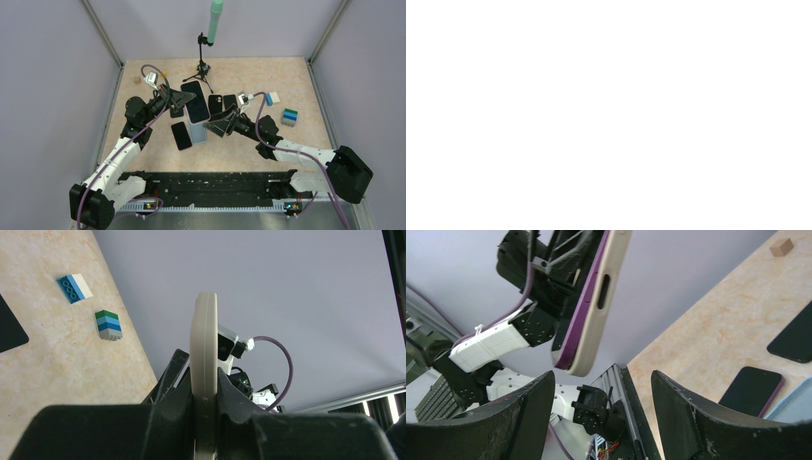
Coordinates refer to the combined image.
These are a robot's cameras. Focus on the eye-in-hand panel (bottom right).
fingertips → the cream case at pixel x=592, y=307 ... 2.3 inches.
